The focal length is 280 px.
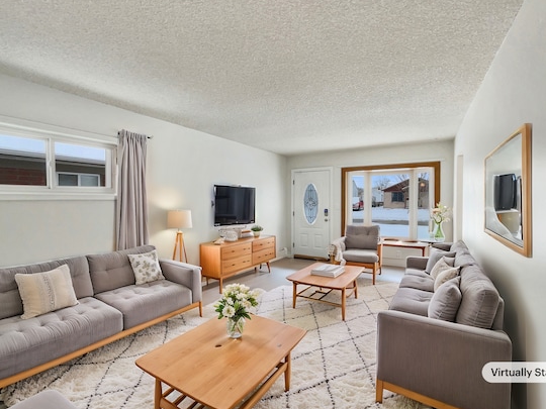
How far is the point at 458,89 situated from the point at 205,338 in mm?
3295

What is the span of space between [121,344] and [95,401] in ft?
2.51

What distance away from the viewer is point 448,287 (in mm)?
1926

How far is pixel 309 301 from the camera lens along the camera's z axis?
3.76 m

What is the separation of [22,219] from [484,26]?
13.5ft

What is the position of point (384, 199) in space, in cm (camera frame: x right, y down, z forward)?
(247, -12, 612)

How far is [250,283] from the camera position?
4.68 metres

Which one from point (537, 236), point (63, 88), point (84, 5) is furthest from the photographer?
point (63, 88)

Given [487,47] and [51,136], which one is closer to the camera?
[487,47]

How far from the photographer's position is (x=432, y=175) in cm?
551

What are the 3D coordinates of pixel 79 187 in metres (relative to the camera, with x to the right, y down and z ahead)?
(-2.20, -0.20, 3.20)

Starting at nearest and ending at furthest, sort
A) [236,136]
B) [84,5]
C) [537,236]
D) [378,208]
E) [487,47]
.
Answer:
[537,236] < [84,5] < [487,47] < [236,136] < [378,208]

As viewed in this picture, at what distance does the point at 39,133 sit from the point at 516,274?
4283 mm

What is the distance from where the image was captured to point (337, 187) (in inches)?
252

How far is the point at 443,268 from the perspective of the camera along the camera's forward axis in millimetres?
2949

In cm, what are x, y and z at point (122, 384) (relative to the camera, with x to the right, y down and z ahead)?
(-112, 134, 213)

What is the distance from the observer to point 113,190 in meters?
3.52

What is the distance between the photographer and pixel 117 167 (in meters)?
3.44

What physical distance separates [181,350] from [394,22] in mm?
2575

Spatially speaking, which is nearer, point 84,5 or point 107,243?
point 84,5

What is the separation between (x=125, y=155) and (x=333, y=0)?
9.78ft

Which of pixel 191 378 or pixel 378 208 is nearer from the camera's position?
pixel 191 378

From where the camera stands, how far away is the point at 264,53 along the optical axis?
7.01 ft
